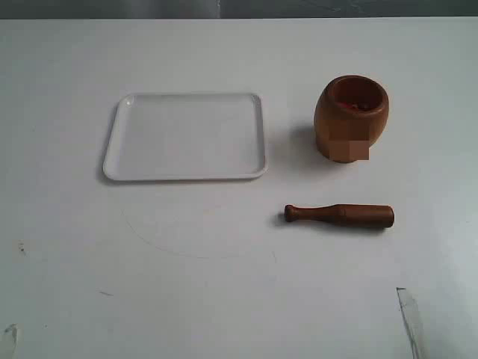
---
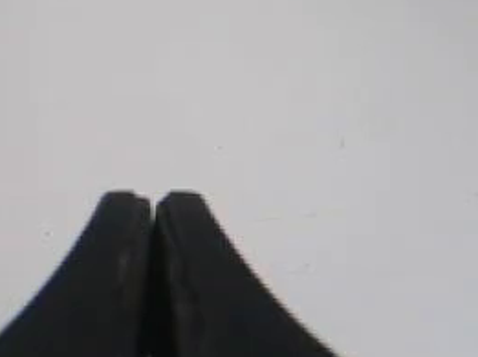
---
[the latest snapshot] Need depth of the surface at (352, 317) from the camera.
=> 33.7 cm
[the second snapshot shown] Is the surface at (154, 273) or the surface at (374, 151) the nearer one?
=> The surface at (154, 273)
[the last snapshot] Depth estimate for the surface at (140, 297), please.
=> 9.1 cm
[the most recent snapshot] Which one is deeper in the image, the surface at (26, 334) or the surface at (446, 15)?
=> The surface at (446, 15)
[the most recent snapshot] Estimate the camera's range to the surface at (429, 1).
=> 50.8 cm
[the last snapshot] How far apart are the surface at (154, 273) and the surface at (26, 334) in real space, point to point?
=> 2.1 cm
